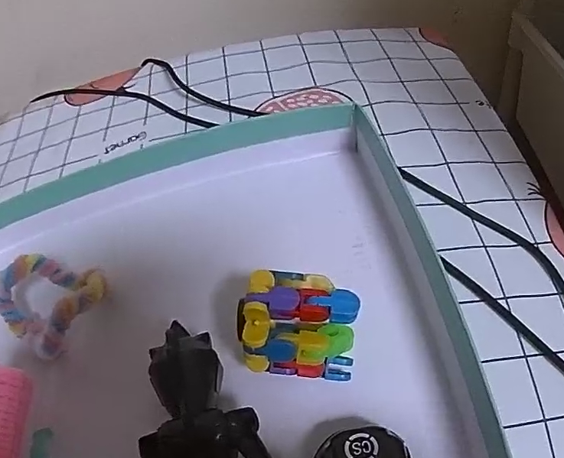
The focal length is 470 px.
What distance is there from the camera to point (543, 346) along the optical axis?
0.569 ft

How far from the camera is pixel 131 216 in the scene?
24.7 cm

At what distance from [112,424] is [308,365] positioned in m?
0.09

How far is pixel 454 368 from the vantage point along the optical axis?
163mm

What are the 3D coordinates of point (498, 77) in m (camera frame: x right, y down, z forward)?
(0.217, -0.168, 0.434)

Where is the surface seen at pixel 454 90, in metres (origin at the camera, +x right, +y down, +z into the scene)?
(0.114, -0.100, 0.298)

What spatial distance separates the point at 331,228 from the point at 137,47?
0.29 m

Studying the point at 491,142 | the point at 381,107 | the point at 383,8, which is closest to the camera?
the point at 491,142

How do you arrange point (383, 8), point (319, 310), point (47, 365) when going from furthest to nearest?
point (383, 8) → point (47, 365) → point (319, 310)

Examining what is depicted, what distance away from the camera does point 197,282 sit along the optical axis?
213 millimetres

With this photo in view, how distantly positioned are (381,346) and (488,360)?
0.05m

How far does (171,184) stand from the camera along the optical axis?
0.25 metres

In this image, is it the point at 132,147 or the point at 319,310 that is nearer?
the point at 319,310

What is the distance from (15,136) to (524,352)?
1.259 ft

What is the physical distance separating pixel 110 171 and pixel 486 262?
0.638 feet

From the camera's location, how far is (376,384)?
17.2 centimetres

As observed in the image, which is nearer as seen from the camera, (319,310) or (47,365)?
(319,310)

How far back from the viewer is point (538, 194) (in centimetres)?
23.3

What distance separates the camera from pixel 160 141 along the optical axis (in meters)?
0.29

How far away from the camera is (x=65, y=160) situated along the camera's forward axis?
30.2 centimetres

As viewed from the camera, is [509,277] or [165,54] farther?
[165,54]

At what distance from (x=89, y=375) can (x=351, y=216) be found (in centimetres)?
14.3

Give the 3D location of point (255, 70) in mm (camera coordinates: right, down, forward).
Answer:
(-19, -118, 332)
